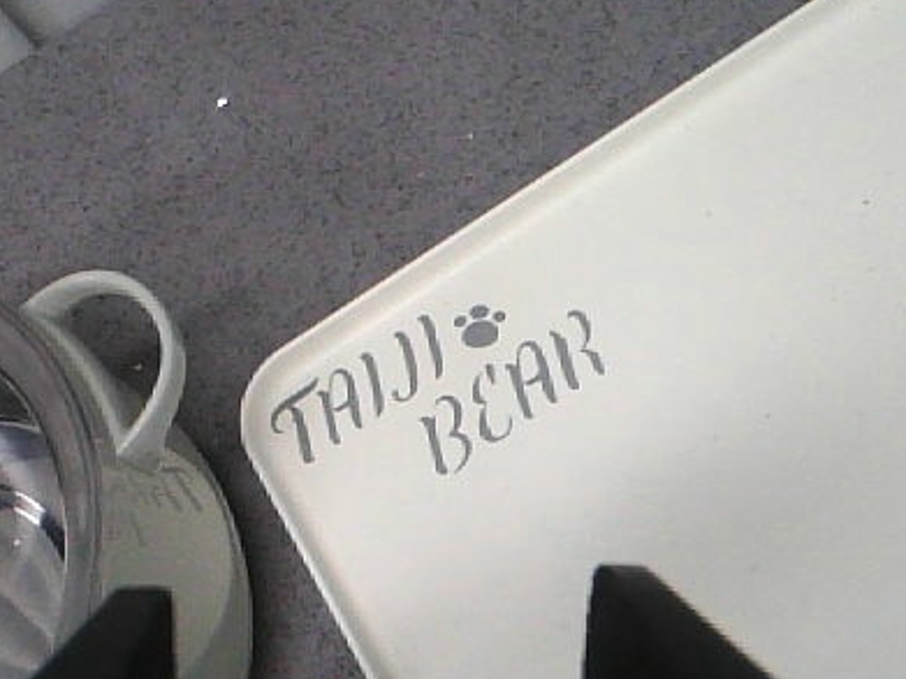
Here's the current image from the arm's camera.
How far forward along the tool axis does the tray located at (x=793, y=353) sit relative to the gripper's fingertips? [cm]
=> That'd be 29.5 cm.
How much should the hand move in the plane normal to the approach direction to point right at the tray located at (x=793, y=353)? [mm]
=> You'd move 161 mm right and 83 mm down.
